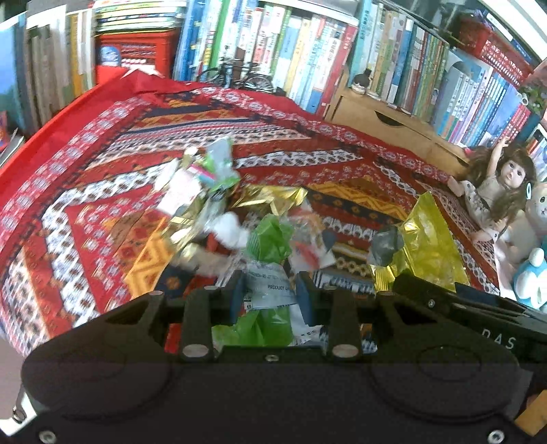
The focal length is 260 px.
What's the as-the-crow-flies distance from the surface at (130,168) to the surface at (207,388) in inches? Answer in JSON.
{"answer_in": 14.2}
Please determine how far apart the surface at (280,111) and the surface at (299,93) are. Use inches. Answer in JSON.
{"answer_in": 3.0}
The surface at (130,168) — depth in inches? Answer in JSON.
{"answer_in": 13.0}
